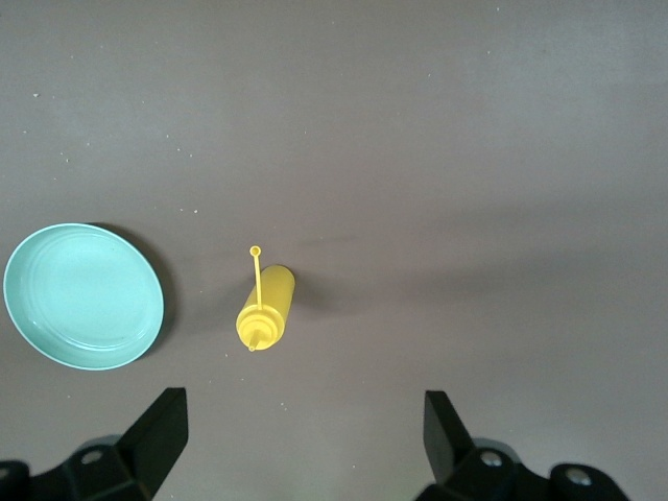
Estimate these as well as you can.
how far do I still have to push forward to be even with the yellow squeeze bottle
About 222 millimetres along the axis.
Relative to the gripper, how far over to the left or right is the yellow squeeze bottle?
Should be 57 millimetres to the left.
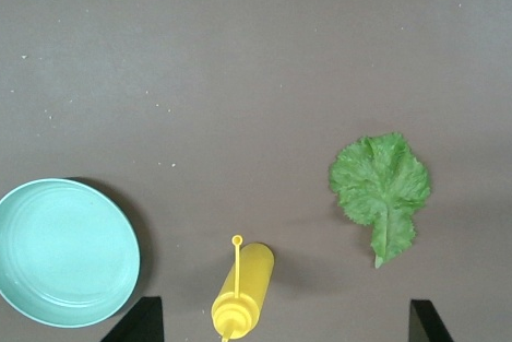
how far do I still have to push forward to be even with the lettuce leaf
About 354 millimetres along the axis.
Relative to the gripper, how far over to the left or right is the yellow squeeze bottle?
Should be 65 millimetres to the left.
